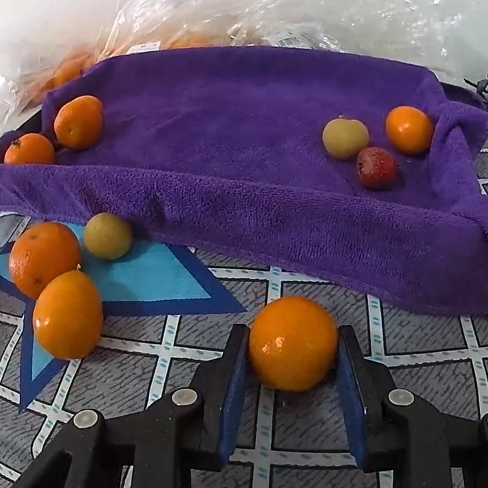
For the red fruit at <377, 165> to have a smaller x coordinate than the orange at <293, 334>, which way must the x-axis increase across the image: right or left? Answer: left
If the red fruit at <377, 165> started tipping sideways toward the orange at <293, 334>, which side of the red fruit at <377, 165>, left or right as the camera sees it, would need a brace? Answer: left
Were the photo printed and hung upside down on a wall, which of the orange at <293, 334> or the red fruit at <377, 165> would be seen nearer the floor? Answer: the red fruit
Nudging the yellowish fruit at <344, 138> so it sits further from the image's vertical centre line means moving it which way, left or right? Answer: right
